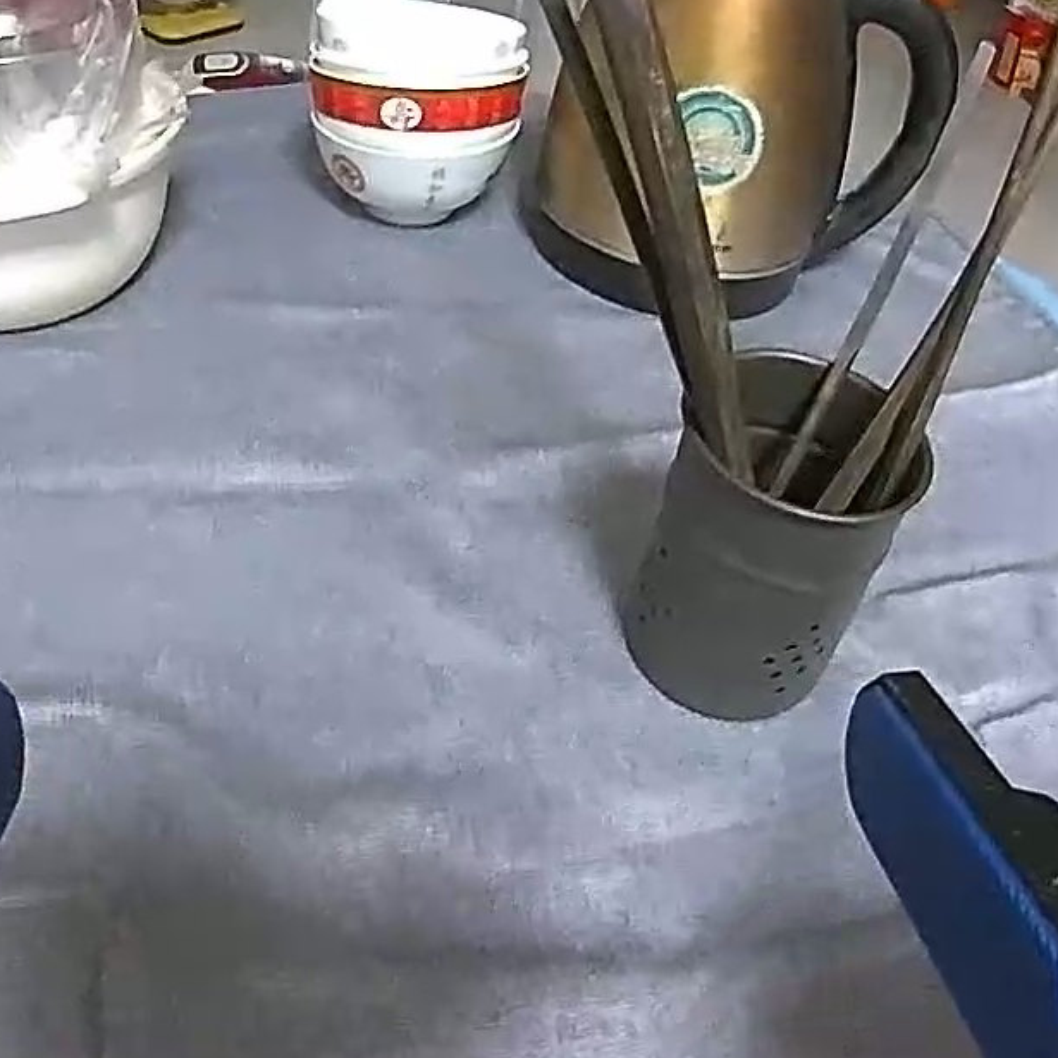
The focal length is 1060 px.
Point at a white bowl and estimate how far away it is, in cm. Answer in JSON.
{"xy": [405, 172], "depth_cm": 53.5}
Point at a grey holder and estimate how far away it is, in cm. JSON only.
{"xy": [738, 601], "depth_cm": 30.2}
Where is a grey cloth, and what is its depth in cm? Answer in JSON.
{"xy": [424, 1003], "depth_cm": 25.1}
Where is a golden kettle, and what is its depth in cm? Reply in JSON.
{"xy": [757, 11], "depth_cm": 45.2}
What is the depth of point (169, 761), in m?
0.31
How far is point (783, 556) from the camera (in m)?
0.29
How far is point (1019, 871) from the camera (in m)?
0.07
